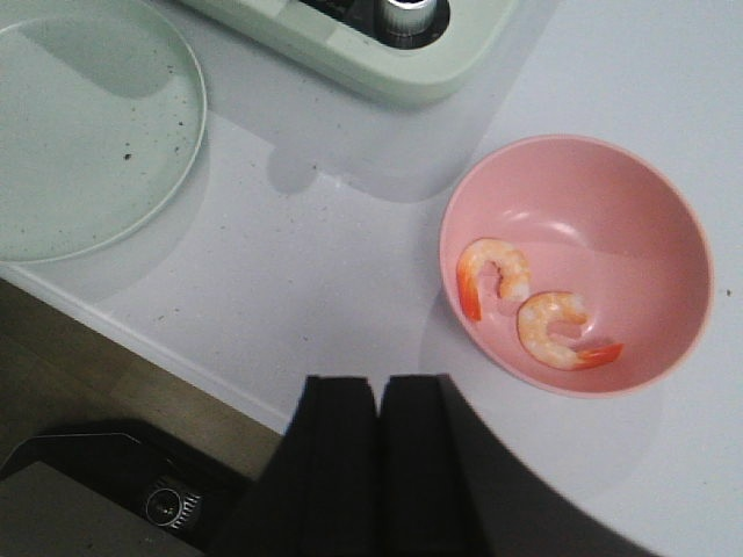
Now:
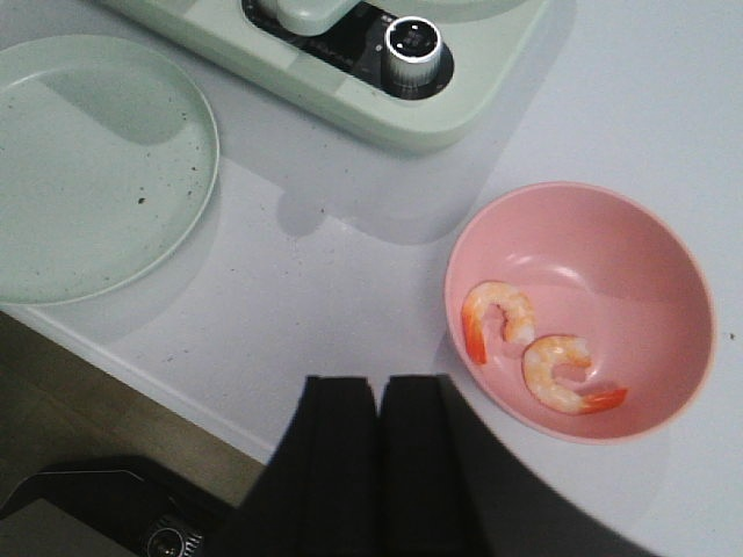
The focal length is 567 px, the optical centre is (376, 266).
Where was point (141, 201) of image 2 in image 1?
[126, 157]
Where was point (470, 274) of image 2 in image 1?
[466, 231]
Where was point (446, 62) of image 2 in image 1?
[442, 8]
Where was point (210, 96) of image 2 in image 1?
[197, 48]
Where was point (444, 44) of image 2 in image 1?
out of view
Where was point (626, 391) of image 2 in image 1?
[621, 347]
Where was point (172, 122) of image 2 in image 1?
[157, 75]
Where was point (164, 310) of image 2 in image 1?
[154, 268]
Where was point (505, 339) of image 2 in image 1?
[500, 296]
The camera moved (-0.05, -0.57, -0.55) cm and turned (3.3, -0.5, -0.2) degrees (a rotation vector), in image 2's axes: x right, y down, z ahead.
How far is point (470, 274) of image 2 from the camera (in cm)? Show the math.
Match in image 1: (466, 231)
Lens distortion: small
Corrected for the turn = (466, 231) rotated by (-3.3, 0.5, 0.2) degrees = (471, 264)
Parallax in y = 264 − 274 = -10 px
Pixels from centre = 264 − 266 = -2 px
Depth = (focal length × move down − pixels from centre × move ahead) / parallax = (567 × (-0.57) − (-2) × (-0.55)) / (-10) = (-323.19 − 1.1) / (-10) = -324.29 / (-10) = 32.4 cm
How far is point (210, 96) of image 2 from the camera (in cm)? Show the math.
Match in image 1: (197, 48)
Lens distortion: small
Corrected for the turn = (197, 48) rotated by (-3.3, 0.5, 0.2) degrees = (207, 85)
Parallax in y = 85 − 96 = -11 px
Pixels from centre = 85 − 266 = -181 px
Depth = (focal length × move down − pixels from centre × move ahead) / parallax = (567 × (-0.57) − (-181) × (-0.55)) / (-11) = (-323.19 − 99.55) / (-11) = -422.74 / (-11) = 38.4 cm
